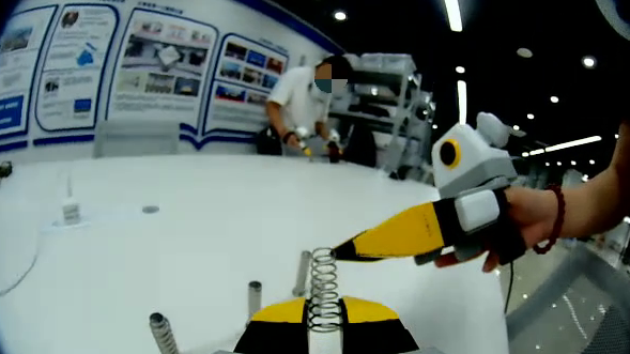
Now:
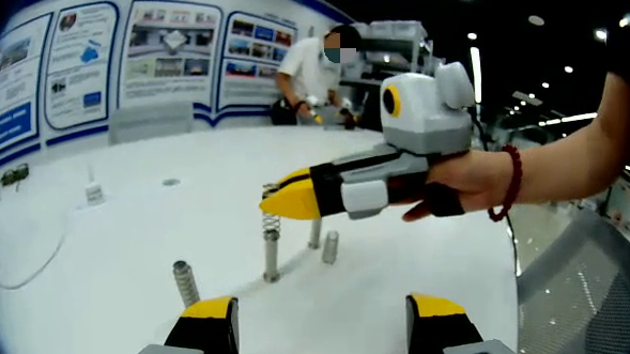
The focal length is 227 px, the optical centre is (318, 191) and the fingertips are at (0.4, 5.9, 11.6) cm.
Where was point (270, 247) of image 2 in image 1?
[253, 298]
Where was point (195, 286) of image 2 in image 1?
[173, 339]
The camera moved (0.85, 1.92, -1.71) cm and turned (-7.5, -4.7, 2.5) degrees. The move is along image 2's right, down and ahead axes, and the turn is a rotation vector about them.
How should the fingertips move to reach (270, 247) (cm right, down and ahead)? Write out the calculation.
Same point in image 1: (253, 298)
Lens distortion: too large to triangulate
Depth ~ 19.8 cm
Right of the camera ~ -4.4 cm
Down from the camera ~ 5.0 cm
From the fingertips = (right, down, depth) - fingertips = (-4.4, 5.0, 19.8) - (0.4, 5.9, 11.6) = (-4.8, -0.9, 8.2) cm
Between the fingers? no
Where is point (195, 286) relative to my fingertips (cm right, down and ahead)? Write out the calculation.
Same point in image 1: (173, 339)
Lens distortion: too large to triangulate
Depth ~ 15.0 cm
Right of the camera ~ -9.8 cm
Down from the camera ~ 7.5 cm
From the fingertips = (right, down, depth) - fingertips = (-9.8, 7.5, 15.0) - (0.4, 5.9, 11.6) = (-10.2, 1.6, 3.4) cm
Between the fingers? no
